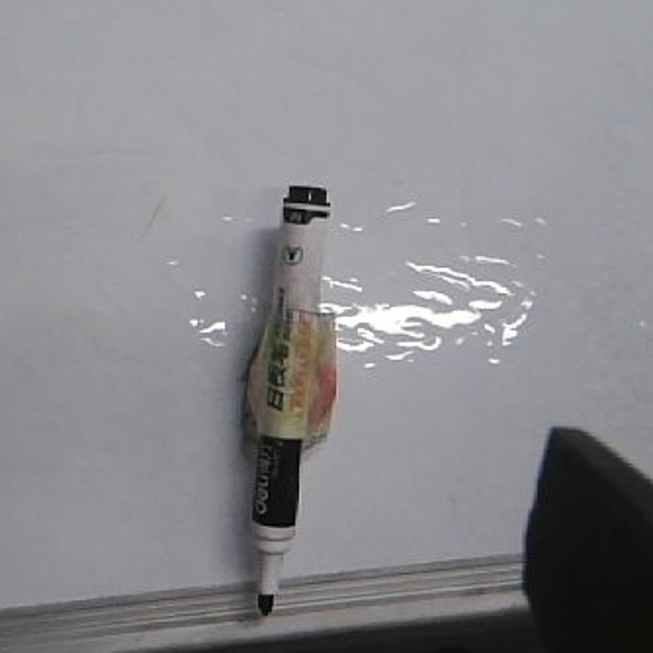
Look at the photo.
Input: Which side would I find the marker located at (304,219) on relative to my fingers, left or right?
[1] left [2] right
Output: [2]
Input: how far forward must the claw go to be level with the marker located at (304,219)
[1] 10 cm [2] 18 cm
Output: [2]
